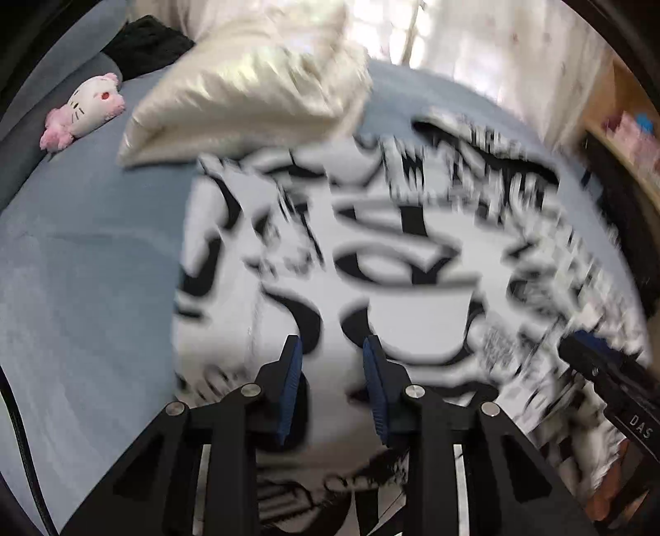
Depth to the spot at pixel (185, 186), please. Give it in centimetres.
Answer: 21.4
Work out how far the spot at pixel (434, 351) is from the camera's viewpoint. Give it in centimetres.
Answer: 15.0
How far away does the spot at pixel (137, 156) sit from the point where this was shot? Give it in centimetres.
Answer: 20.8
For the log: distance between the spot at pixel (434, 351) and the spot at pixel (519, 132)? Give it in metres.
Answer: 0.848
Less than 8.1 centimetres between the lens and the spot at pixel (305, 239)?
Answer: no
